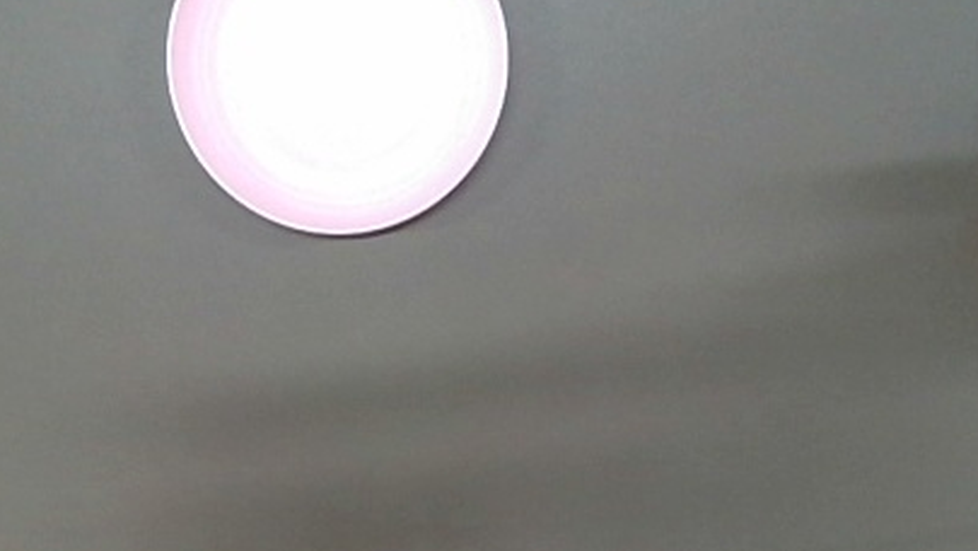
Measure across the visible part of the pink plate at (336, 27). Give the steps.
Physical size ≈ 19.6 cm
Opposite edges: (167, 58), (505, 58)
Apparent size = 505 - 167 = 338 px
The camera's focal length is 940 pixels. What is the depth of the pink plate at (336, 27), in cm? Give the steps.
Depth = focal length · physical size / apparent size = 940 · 19.6 / 338 = 54.5 cm
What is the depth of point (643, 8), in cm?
55.2
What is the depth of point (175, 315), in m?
0.590
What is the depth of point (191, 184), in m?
0.577
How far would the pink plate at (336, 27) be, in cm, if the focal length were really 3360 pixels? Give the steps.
Depth = focal length · physical size / apparent size = 3360 · 19.6 / 338 = 194.8 cm
